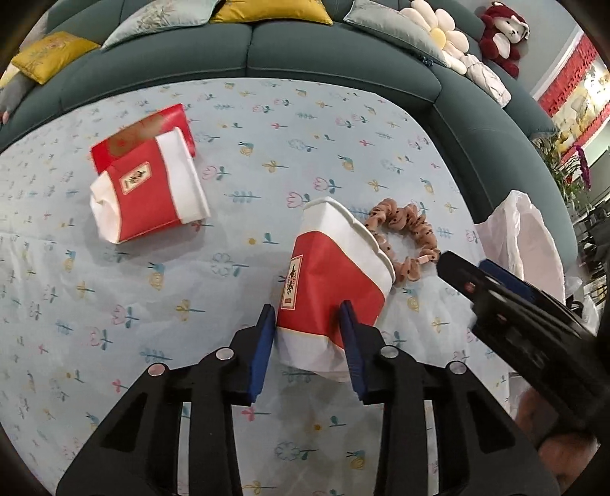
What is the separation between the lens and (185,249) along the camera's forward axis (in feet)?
0.501

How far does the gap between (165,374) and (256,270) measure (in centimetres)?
10.1

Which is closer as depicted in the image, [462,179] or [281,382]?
[281,382]

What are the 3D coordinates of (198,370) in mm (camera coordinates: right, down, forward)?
(-36, 41, 64)

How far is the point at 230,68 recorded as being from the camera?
1.654 ft

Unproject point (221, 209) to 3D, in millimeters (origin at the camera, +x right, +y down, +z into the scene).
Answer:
(-65, -30, 171)

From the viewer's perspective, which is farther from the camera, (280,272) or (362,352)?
(280,272)

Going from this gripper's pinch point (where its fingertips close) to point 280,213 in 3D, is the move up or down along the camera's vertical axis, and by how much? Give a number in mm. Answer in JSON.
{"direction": "up", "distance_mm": 61}

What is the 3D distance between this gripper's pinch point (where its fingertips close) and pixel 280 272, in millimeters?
39

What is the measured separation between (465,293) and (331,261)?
0.083 meters

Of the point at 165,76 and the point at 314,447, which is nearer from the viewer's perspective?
the point at 314,447

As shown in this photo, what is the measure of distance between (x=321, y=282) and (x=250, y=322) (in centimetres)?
6.1

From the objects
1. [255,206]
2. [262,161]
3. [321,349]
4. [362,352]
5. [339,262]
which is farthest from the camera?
[262,161]

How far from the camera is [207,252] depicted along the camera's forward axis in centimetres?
15.5

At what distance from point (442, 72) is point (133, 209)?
1149mm

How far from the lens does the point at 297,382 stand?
13.2cm

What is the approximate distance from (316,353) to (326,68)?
73.8 centimetres

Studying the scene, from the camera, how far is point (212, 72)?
49.6 cm

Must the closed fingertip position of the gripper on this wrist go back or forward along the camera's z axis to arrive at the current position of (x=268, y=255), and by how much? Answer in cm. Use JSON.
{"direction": "forward", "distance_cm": 3.3}

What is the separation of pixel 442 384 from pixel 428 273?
14.1 centimetres

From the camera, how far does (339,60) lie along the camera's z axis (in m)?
0.536

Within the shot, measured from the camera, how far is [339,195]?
7.78 inches

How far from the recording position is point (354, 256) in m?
0.129

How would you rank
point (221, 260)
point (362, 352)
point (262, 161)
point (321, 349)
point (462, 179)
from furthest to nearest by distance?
point (462, 179) > point (262, 161) > point (221, 260) > point (321, 349) > point (362, 352)

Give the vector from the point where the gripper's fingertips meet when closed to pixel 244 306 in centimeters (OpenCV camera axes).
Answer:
(-4.0, 0.4, 1.5)

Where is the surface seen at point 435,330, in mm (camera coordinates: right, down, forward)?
(107, 69, 164)

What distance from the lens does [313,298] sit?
10.8 cm
